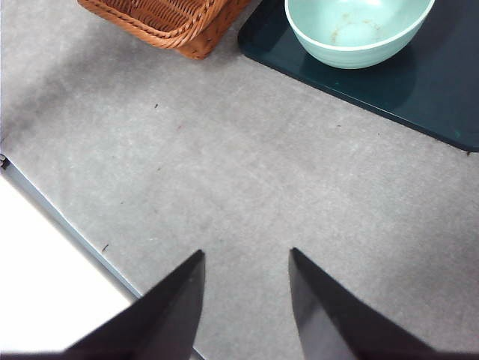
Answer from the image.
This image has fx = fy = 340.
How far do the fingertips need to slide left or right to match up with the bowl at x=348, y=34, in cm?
Right 9.9cm

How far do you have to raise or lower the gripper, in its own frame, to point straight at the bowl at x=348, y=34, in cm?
Up 8.4cm

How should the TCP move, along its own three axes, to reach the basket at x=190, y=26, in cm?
Left 5.1cm, up 9.0cm, forward 23.9cm

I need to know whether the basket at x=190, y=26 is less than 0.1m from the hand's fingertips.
Nope

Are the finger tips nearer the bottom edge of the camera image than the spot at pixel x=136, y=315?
Nope

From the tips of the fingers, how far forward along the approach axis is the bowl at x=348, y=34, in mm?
Around 253mm

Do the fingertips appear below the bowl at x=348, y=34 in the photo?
Yep

